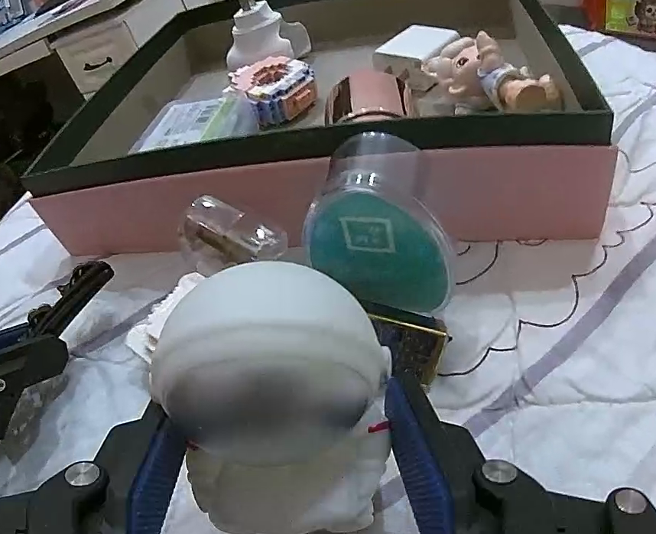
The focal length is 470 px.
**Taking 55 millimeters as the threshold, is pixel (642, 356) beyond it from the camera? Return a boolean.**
true

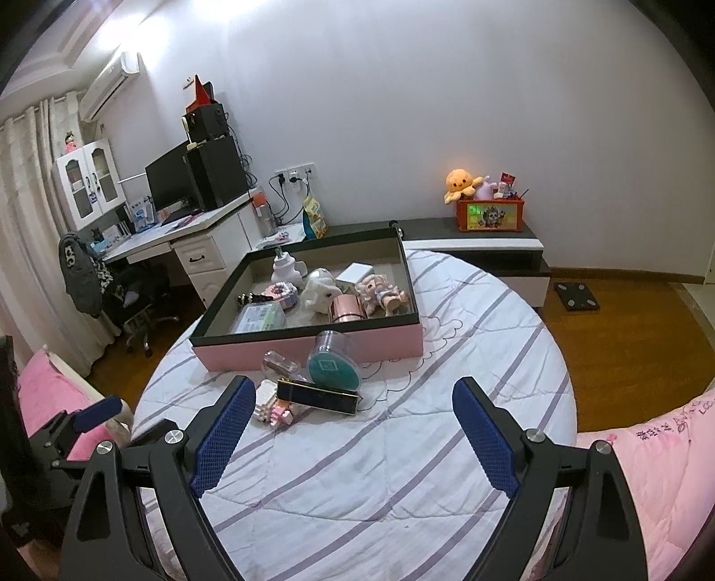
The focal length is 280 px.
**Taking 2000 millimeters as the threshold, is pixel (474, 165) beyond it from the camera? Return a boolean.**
false

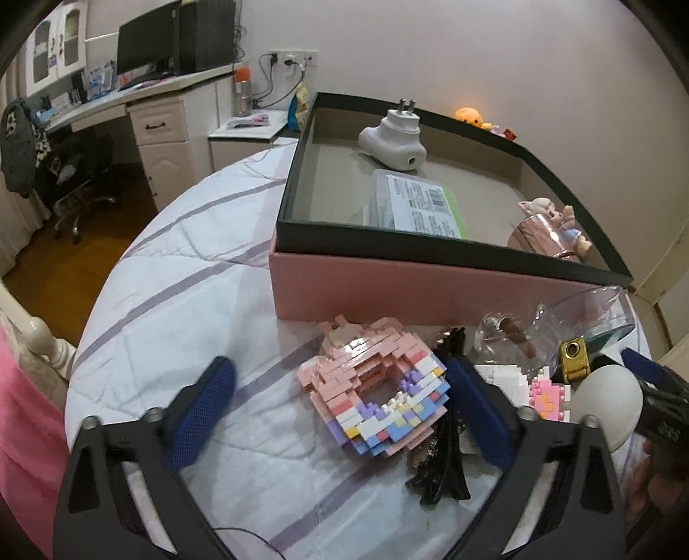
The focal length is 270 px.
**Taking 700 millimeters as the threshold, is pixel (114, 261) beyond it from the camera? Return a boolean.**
true

